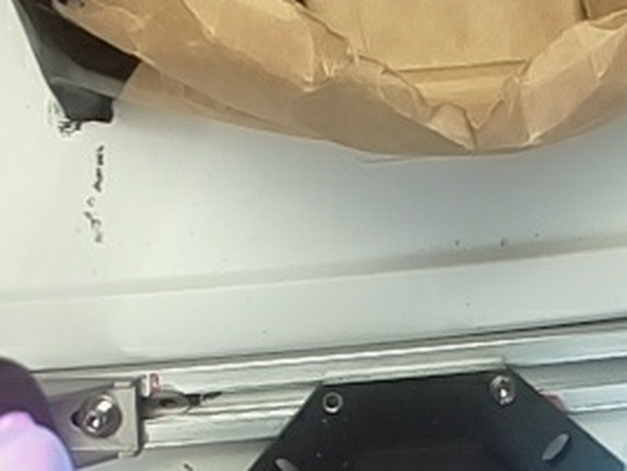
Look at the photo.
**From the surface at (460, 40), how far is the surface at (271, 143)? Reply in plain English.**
As the crow flies, the surface at (460, 40) to the surface at (271, 143) is 8.0 centimeters.

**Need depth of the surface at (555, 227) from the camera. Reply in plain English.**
The distance between the lens and the surface at (555, 227) is 28.4 centimeters.

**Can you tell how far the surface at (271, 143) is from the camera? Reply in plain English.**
In camera coordinates, the surface at (271, 143) has a depth of 28.8 centimeters.

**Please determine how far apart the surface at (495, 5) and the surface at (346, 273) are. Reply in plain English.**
The direct distance between the surface at (495, 5) and the surface at (346, 273) works out to 11.4 centimeters.

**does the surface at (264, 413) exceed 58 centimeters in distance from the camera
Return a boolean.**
False

